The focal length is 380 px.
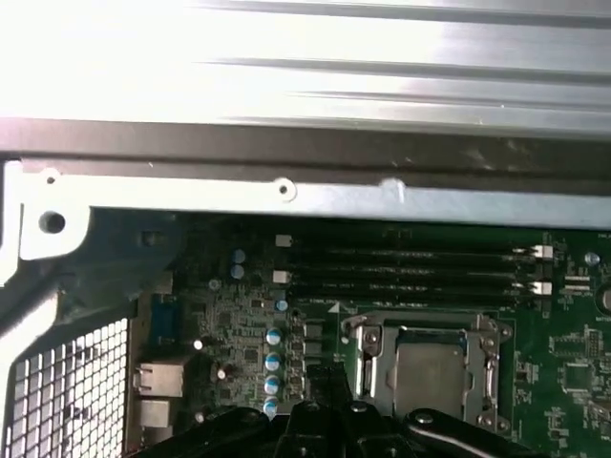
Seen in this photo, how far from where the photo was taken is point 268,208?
0.08 m

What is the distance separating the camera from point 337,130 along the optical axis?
0.259ft

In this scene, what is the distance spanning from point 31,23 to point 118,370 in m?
0.24

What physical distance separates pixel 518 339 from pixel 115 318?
0.740ft

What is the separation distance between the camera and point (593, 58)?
0.25 meters

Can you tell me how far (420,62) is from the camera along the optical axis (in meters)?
0.25

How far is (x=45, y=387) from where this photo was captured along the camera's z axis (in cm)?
13.0

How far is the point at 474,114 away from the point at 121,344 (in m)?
0.26

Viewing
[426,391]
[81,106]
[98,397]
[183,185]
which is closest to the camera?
[183,185]

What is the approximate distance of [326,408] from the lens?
11.0cm

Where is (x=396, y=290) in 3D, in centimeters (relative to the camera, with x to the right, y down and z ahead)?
(5.6, 3.4, 22.6)

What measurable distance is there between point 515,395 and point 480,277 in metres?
0.07

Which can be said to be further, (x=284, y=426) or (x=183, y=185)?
(x=284, y=426)

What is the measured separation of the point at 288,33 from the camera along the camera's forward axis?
25.3cm

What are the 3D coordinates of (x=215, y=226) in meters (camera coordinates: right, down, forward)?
(-0.053, -0.004, 0.229)

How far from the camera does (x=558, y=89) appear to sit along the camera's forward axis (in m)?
0.25

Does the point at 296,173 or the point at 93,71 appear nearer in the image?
the point at 296,173

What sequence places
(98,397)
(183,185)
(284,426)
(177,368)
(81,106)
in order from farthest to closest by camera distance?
(81,106) > (177,368) > (98,397) > (284,426) > (183,185)

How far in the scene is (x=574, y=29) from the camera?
9.97 inches

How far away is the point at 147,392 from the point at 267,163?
0.559 ft

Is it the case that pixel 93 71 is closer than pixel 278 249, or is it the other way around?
pixel 278 249

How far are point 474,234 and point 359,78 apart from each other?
0.414 ft

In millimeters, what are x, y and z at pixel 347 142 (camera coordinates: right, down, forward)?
(9, -19, 79)
